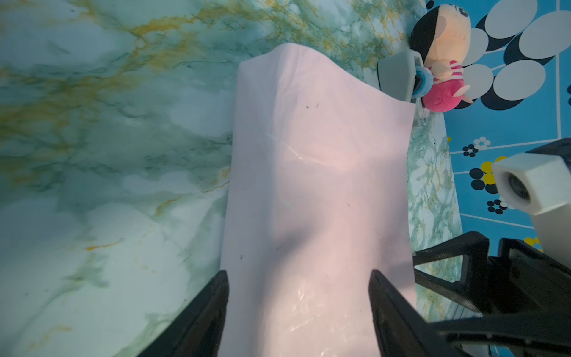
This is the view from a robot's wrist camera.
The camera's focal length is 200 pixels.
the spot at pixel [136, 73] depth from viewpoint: 13.4 centimetres
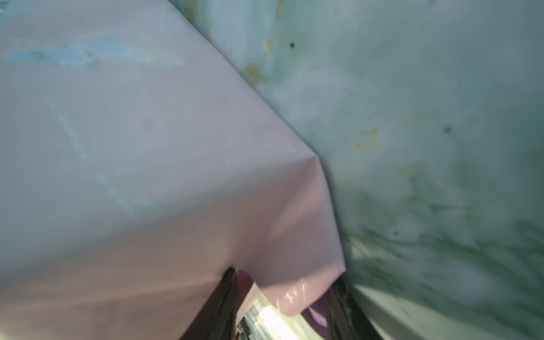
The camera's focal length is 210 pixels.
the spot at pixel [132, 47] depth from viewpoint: 8.3 centimetres
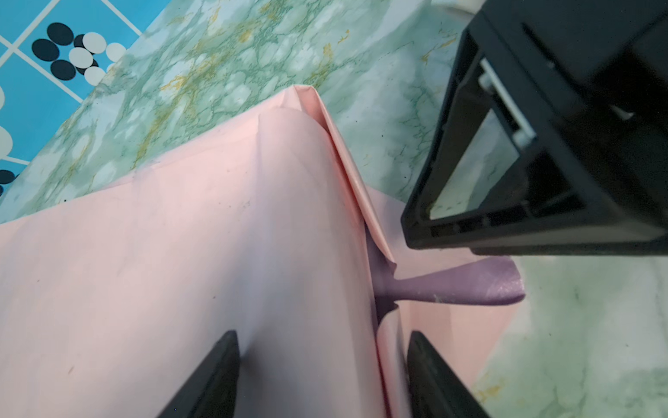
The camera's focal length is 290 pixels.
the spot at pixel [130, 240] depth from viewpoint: 14.4 centimetres
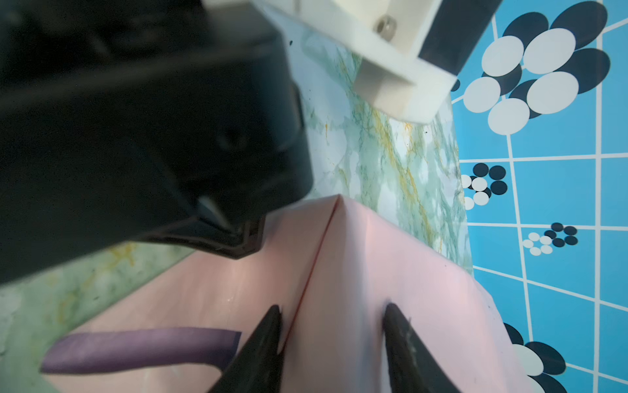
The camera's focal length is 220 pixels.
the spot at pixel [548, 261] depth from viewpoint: 37.0 centimetres
